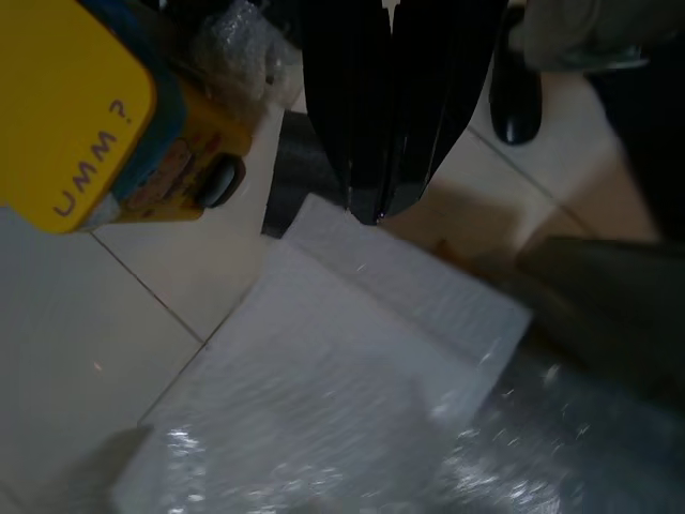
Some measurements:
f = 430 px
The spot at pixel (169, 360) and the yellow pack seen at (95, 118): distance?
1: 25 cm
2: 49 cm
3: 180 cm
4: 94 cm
2
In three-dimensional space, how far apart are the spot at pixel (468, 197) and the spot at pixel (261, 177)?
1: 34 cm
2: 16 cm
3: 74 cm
1
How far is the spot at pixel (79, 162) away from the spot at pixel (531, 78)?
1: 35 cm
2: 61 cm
2
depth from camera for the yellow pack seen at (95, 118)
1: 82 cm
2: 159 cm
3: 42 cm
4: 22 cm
3
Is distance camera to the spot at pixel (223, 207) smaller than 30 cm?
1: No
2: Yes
1
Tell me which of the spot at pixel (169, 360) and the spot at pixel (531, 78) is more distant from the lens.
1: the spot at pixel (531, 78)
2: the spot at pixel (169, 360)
2
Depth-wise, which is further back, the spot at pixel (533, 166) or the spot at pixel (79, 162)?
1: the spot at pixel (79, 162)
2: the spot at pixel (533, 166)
2
